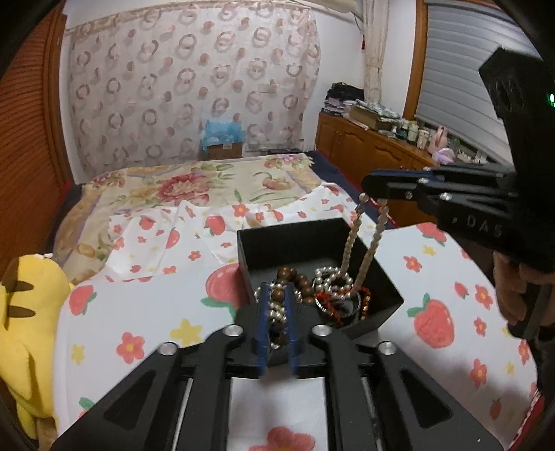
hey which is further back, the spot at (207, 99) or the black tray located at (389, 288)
It would be the spot at (207, 99).
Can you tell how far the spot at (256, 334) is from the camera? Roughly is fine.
The depth is 8 cm.
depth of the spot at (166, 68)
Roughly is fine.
The depth is 115 cm.
